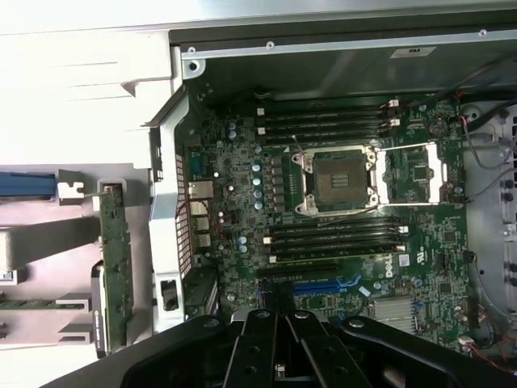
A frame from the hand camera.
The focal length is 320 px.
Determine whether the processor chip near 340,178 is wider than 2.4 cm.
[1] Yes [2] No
1
